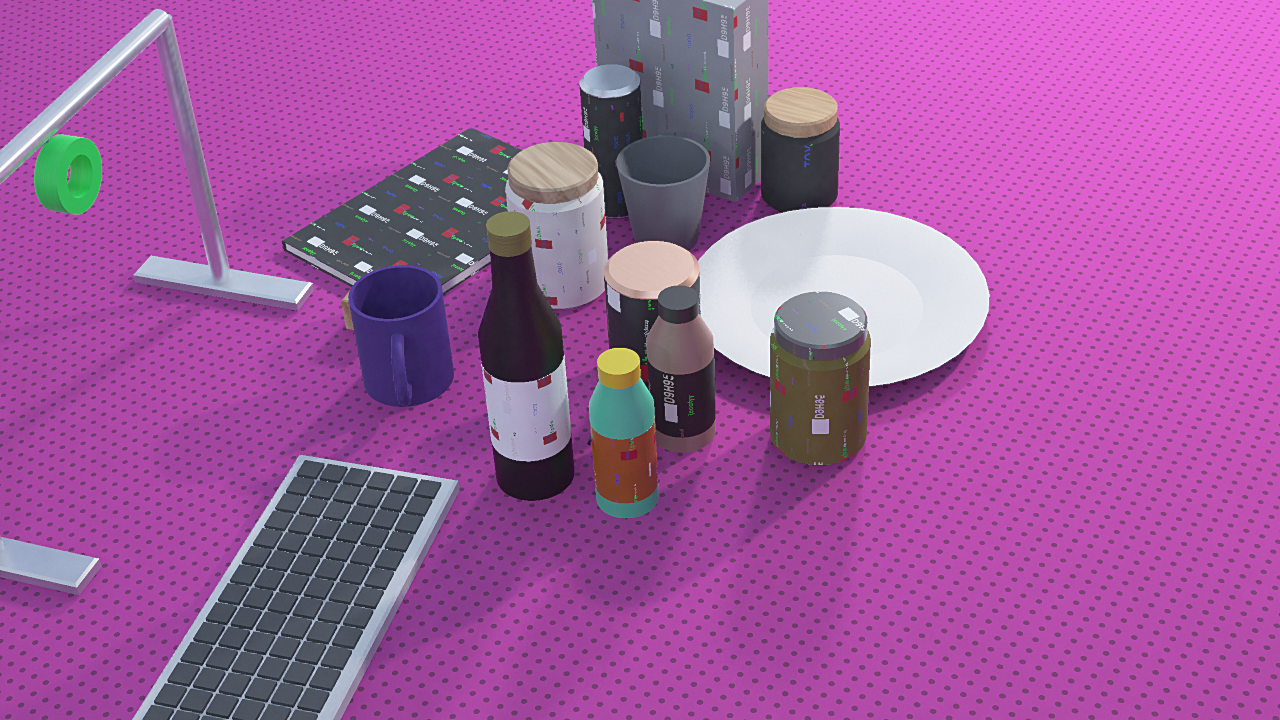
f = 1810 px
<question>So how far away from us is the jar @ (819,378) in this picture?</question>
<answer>Approximately 1.31 metres.</answer>
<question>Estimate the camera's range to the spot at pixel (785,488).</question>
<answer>Approximately 1.35 metres.</answer>
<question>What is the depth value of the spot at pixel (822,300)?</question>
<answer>Approximately 1.34 metres.</answer>
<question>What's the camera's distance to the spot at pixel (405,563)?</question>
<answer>Approximately 1.29 metres.</answer>
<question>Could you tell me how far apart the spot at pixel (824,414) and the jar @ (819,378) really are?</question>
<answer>Approximately 0.03 metres.</answer>
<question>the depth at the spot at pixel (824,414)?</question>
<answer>Approximately 1.33 metres.</answer>
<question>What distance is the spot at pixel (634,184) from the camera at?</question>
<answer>Approximately 1.54 metres.</answer>
